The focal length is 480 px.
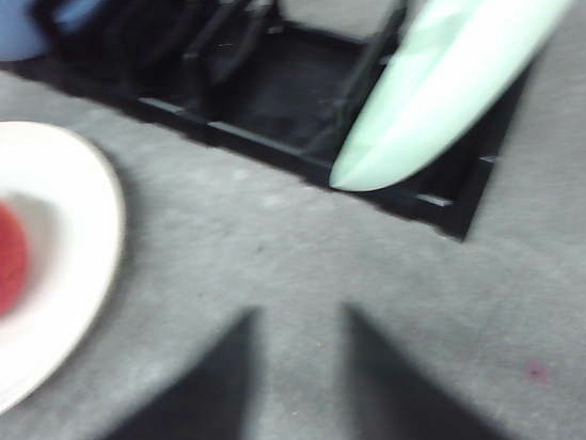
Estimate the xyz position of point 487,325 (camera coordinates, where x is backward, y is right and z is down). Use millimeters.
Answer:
(-253, 101, 55)

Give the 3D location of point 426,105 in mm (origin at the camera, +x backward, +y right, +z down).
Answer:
(-157, 44, -38)

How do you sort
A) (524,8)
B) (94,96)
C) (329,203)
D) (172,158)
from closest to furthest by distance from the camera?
1. (524,8)
2. (329,203)
3. (172,158)
4. (94,96)

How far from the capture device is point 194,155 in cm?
32.8

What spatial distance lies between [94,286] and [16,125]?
0.441 ft

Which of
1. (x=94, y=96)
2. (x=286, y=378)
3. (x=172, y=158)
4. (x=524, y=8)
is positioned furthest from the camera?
(x=94, y=96)

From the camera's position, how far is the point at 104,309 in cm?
28.3

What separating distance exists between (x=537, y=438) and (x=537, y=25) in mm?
183

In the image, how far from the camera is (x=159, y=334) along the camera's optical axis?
272 mm

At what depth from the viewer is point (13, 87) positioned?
0.380 meters

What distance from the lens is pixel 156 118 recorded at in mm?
335

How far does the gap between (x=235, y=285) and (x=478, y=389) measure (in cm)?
13.8

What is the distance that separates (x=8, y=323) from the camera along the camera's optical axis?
28.6 centimetres

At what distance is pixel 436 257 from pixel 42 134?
26.4 cm

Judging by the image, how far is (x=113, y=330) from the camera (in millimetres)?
276

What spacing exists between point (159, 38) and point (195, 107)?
0.330 ft

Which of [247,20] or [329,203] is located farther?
[247,20]

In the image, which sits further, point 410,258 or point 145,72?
point 145,72

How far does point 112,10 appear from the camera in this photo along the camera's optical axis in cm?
37.4

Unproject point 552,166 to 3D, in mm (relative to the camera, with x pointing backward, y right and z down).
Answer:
(-292, 157, -33)

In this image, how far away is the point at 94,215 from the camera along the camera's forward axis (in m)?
0.314

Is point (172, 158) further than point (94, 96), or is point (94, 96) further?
point (94, 96)

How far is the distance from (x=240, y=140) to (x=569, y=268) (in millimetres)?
205
